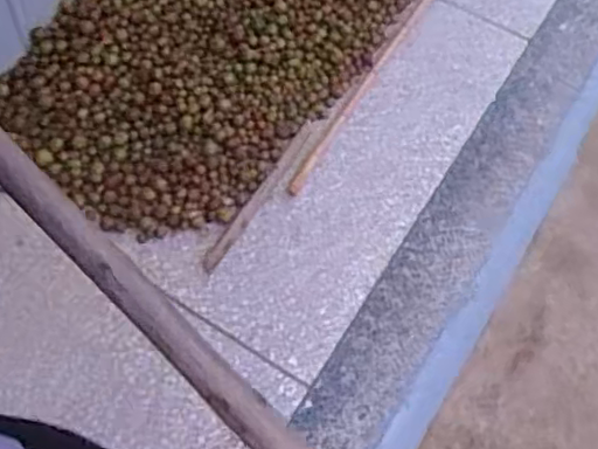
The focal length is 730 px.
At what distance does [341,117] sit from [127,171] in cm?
48.1

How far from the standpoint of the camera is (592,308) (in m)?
1.639

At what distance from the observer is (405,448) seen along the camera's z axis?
4.740 feet

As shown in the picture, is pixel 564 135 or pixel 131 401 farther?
pixel 564 135

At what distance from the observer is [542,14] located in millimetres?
1799

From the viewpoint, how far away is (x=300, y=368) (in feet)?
4.529

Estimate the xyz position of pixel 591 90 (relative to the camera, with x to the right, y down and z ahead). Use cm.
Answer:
(71.7, -32.9, 182.7)

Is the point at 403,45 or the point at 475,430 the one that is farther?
the point at 403,45

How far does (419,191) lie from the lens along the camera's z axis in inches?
61.45

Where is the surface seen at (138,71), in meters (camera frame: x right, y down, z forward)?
(-0.351, -0.333, 1.574)

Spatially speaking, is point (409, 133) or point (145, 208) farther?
point (409, 133)

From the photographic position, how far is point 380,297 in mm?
1449

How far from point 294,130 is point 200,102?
0.215m

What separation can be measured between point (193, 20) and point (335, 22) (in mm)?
331

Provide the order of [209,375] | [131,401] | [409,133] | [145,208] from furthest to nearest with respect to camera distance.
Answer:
[409,133]
[145,208]
[131,401]
[209,375]

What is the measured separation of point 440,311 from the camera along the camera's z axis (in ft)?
4.779

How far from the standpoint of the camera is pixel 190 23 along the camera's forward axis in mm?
1648

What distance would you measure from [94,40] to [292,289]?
27.69 inches

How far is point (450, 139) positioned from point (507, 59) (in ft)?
0.939

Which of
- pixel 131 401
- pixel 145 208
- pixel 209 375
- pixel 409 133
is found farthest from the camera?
pixel 409 133

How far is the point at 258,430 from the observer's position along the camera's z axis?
18.92 inches

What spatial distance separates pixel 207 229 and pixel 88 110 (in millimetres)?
369

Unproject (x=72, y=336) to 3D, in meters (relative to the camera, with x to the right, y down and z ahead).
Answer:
(-0.426, 0.210, 1.367)
